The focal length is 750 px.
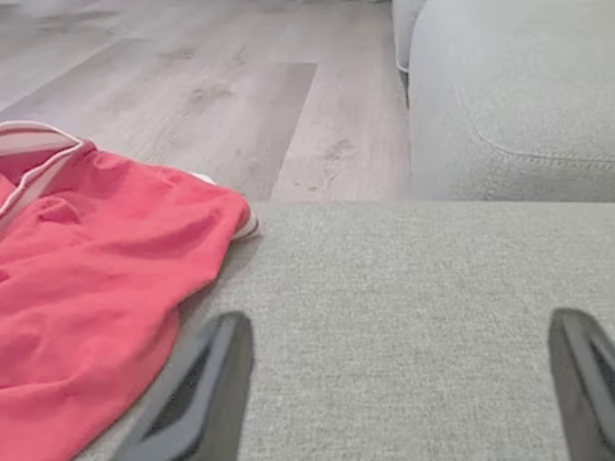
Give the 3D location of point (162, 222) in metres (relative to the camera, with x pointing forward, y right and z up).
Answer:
(0.354, -0.066, 0.003)

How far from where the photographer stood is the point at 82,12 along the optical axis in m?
3.223

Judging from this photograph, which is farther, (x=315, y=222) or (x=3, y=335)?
(x=315, y=222)

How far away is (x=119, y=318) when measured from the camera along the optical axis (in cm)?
28.0

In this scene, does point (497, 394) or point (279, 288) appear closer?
point (497, 394)

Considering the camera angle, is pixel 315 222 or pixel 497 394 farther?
pixel 315 222

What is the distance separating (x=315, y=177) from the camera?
1509 millimetres

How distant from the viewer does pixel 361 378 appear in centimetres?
26.9

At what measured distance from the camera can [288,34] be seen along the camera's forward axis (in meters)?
2.871

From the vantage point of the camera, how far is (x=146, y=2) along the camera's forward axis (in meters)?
3.483

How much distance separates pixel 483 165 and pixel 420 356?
42.8 centimetres

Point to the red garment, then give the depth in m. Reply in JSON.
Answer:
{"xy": [31, 303], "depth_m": 0.291}

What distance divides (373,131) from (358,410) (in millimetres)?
1570

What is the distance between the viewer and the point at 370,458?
0.758 feet

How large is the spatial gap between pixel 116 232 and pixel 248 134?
1.419 metres

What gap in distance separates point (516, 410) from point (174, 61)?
230.4 centimetres

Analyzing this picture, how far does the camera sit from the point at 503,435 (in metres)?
0.237

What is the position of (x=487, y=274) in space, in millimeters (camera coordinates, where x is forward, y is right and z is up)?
(340, 84, -21)
